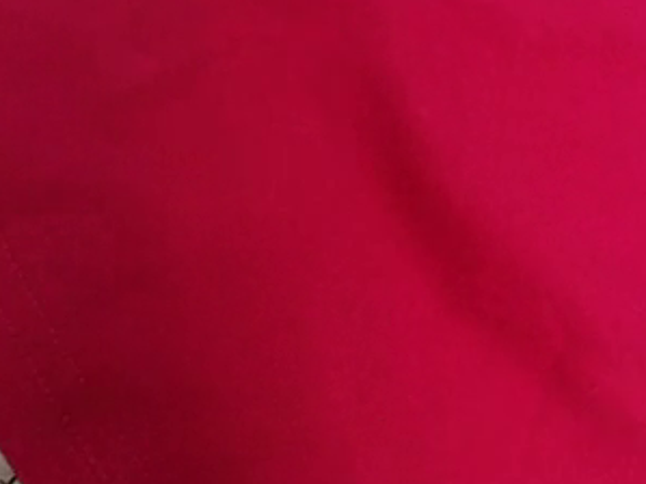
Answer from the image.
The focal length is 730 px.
* **larger camera distance point (271, 407) or point (595, 16):** point (595, 16)
* **point (329, 346) z distance from camera:** 6 inches
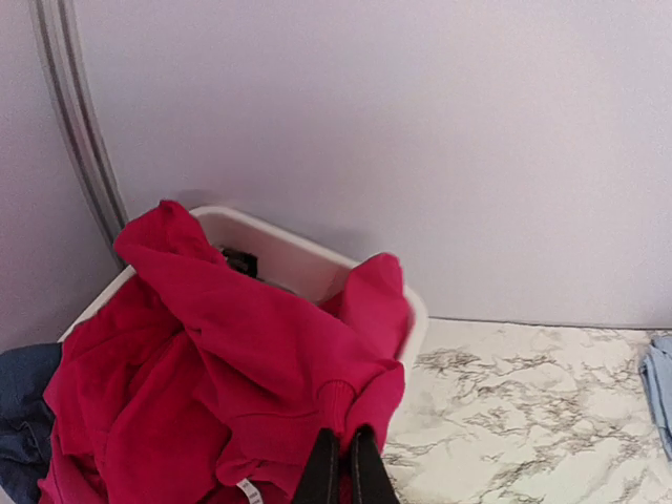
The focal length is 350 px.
* **larger camera distance point (141, 84) or point (246, 385):** point (141, 84)
* **point (394, 66) z distance from camera:** 10 inches
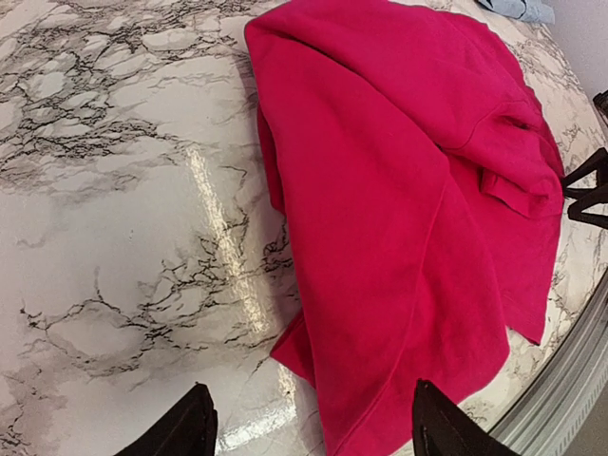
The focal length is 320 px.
* **larger camera distance point (148, 409) or point (130, 81):** point (130, 81)
* **point (235, 390) z distance from camera:** 6 inches
